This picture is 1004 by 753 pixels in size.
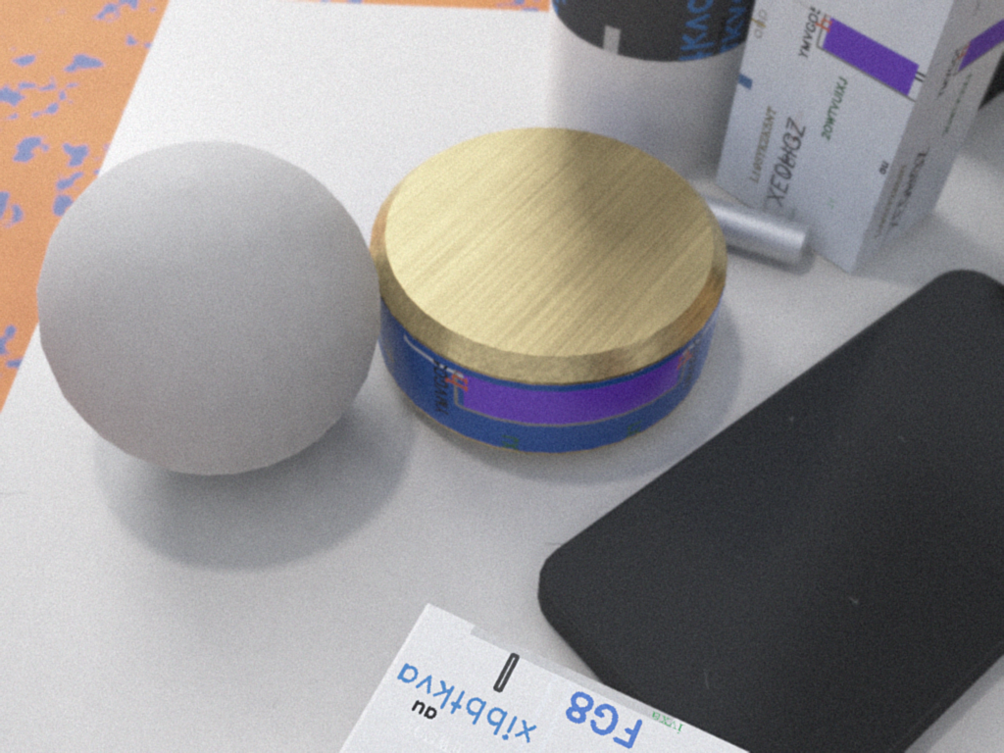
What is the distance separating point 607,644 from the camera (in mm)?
224

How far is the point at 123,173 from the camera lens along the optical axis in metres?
0.220

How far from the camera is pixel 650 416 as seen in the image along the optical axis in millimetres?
258

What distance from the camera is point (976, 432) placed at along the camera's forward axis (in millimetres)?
259

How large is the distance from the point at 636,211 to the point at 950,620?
4.50 inches

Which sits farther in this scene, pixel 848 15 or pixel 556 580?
pixel 848 15

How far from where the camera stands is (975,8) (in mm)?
248

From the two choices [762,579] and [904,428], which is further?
[904,428]

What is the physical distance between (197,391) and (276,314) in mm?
21

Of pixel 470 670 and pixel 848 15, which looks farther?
pixel 848 15

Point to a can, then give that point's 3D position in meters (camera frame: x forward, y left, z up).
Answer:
(546, 289), at (0.248, -0.010, 0.019)

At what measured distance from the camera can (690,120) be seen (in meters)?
0.312

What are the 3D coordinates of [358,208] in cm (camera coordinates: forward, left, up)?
(31.5, 4.1, 4.8)

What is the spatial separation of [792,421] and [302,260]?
0.121 metres

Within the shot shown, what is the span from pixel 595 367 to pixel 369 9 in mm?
198

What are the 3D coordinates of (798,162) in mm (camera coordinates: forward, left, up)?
(295, -79, 57)

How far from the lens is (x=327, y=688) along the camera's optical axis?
0.739 ft

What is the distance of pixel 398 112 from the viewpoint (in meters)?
0.343
